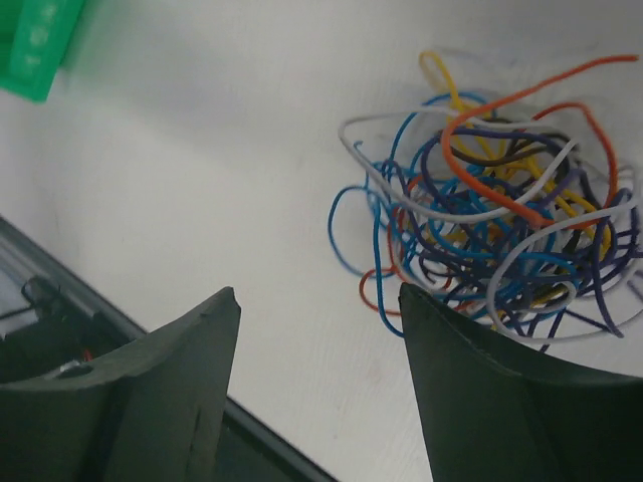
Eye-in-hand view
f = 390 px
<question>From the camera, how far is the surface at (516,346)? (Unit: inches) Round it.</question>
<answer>3 inches</answer>
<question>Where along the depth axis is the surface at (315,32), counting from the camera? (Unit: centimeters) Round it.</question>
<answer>20 centimeters</answer>
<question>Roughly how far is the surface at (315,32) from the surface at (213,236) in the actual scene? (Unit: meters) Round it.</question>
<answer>0.16 meters</answer>
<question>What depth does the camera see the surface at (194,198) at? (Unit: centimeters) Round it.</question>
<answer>29 centimeters</answer>
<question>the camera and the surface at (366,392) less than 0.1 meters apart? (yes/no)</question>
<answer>no</answer>
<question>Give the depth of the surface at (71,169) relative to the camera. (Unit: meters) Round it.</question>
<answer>0.38 meters</answer>
